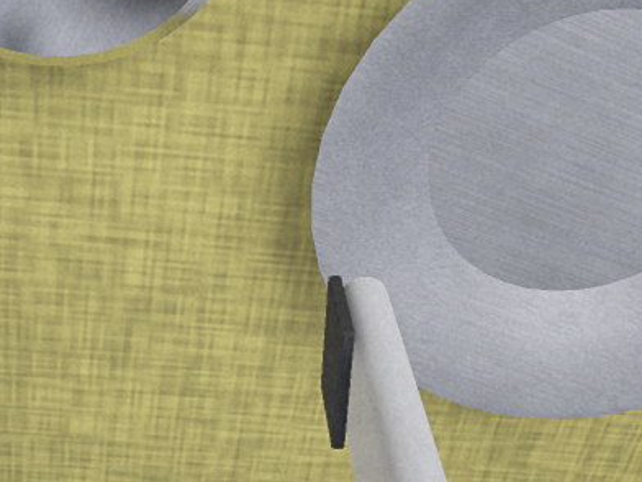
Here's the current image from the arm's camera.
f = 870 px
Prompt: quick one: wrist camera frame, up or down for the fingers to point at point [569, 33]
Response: To face point [569, 33] head-on, the arm should shift in its camera frame up.

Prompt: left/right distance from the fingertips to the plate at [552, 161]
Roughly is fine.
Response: The off-center distance of the plate from the gripper centerline is 112mm to the right.

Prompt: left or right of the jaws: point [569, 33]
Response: Compared with the jaws, point [569, 33] is off to the right.

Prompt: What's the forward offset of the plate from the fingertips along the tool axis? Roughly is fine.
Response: The along-axis distance from the fingertips to the plate works out to 94mm.

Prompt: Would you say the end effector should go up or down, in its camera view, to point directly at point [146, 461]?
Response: In my own camera frame, to point at point [146, 461] I have to go down.

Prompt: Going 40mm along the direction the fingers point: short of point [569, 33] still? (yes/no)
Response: yes

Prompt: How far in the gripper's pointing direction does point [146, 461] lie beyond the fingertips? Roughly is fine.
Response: Counting only the direction the gripper points, point [146, 461] is ahead of the jaw tips by 99mm.

